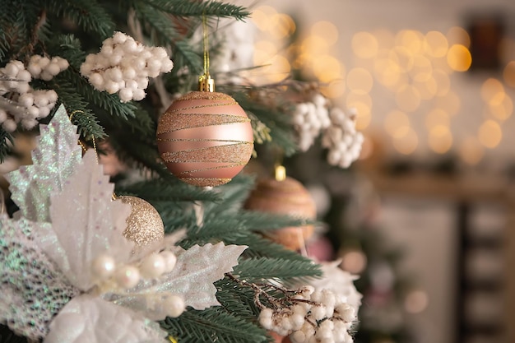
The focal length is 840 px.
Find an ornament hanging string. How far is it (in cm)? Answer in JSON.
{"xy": [206, 76], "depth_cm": 52.8}
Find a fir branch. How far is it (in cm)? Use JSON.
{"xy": [168, 192], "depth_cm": 58.9}
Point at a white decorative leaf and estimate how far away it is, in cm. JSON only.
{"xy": [85, 224], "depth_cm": 45.2}
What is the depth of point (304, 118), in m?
0.620
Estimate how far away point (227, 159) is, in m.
0.507
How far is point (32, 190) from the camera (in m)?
0.469
